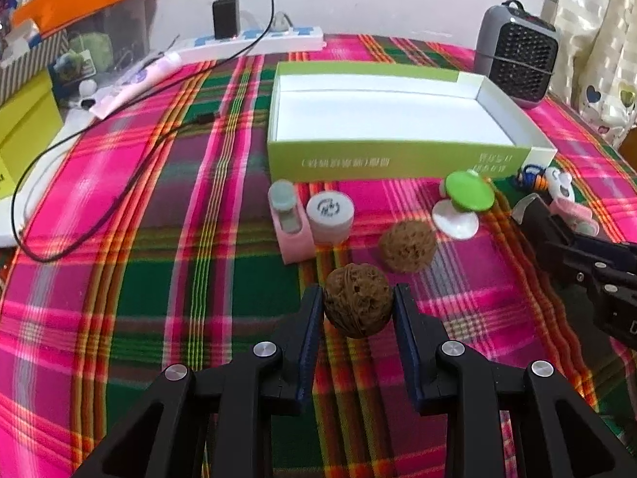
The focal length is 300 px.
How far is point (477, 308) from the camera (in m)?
0.15
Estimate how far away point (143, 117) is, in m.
0.25
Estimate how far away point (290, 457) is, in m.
0.09
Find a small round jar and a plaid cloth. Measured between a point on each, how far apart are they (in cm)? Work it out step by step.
Small round jar: at (328, 211), depth: about 16.3 cm
Plaid cloth: at (183, 279), depth: about 14.4 cm
Difference across the image: about 9.0 cm
Depth difference = 16.3 - 14.4 = 1.9 cm
Total distance = sqrt(difference across the image^2 + depth difference^2) = sqrt(9.0^2 + 1.9^2) = 9.2 cm
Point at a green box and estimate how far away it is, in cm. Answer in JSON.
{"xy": [342, 119], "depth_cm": 26.0}
